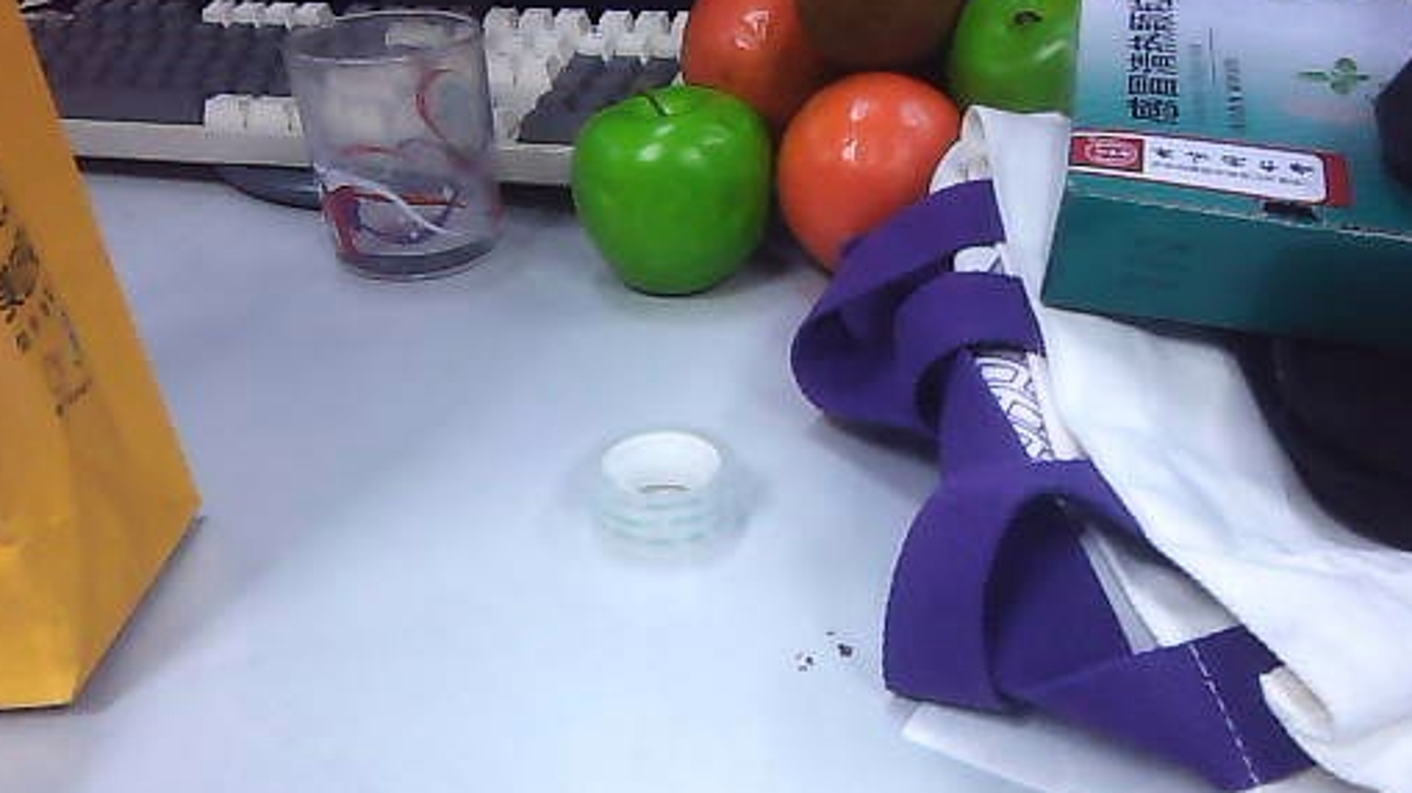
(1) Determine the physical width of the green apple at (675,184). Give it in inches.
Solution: 3.1 inches.
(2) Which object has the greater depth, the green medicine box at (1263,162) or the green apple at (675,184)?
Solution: The green apple.
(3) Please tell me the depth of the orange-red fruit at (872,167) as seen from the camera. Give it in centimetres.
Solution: 46.5 centimetres.
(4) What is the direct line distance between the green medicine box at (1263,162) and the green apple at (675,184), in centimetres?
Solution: 21.4 centimetres.
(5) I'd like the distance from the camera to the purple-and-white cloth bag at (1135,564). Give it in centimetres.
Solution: 28.6 centimetres.
